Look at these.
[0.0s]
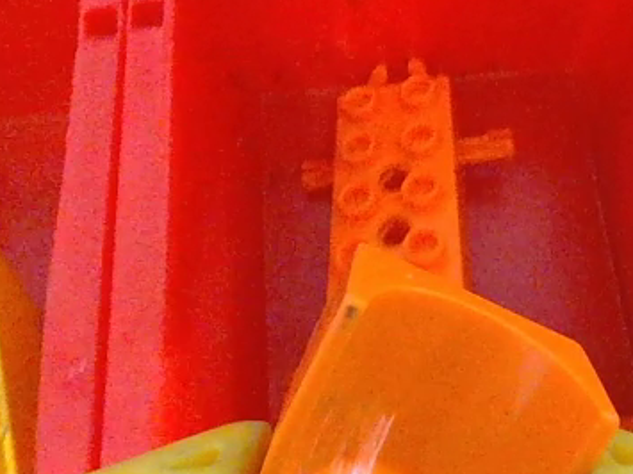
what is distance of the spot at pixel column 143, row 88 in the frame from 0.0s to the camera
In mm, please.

about 135 mm

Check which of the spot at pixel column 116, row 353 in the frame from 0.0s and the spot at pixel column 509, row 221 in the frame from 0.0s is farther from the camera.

the spot at pixel column 509, row 221 in the frame from 0.0s

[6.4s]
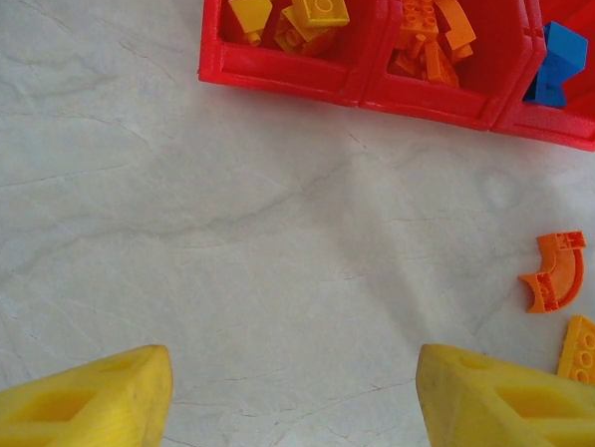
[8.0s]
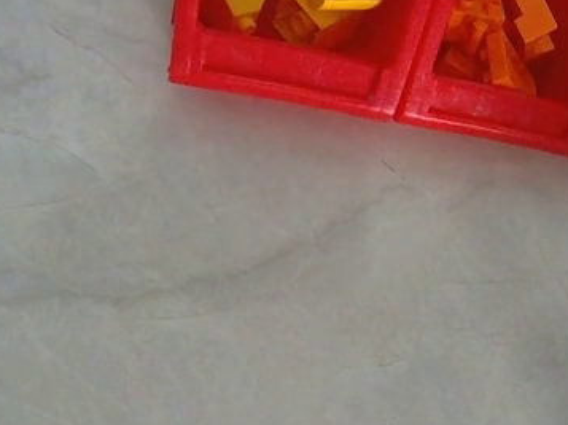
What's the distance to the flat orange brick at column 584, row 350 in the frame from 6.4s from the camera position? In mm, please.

about 329 mm

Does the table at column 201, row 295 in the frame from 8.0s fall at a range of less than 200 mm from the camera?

no

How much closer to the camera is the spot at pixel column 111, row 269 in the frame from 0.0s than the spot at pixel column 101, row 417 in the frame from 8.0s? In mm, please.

144 mm

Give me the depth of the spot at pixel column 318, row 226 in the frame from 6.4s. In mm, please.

about 297 mm

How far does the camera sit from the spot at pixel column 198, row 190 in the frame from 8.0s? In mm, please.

about 326 mm

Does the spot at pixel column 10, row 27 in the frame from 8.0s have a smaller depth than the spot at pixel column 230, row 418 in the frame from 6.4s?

no

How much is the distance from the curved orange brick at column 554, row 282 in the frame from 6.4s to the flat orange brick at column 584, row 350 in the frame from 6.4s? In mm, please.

about 60 mm

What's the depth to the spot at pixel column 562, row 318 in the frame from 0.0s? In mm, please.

about 182 mm

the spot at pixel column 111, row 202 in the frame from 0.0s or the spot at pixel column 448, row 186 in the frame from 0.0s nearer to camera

the spot at pixel column 111, row 202 in the frame from 0.0s

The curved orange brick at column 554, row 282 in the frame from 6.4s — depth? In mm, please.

about 334 mm

